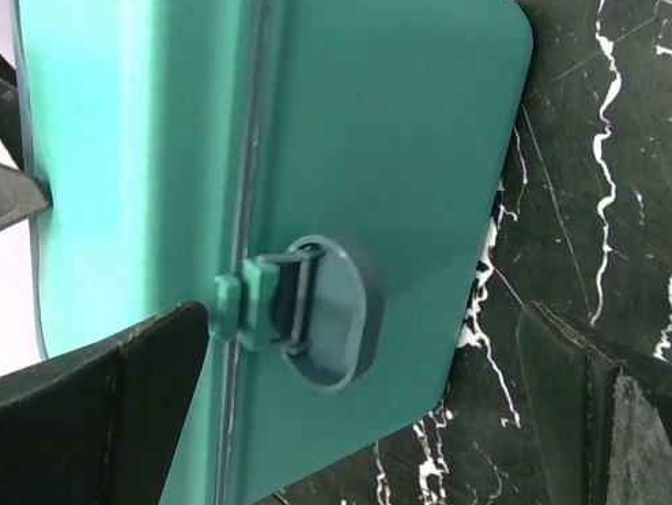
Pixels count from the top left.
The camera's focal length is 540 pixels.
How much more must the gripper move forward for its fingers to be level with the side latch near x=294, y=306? ~1.0 cm
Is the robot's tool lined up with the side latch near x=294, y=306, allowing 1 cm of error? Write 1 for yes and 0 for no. 0
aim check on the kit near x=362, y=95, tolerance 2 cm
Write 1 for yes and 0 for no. 0
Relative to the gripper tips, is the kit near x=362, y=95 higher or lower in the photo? higher
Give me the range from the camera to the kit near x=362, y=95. ~16.1 cm
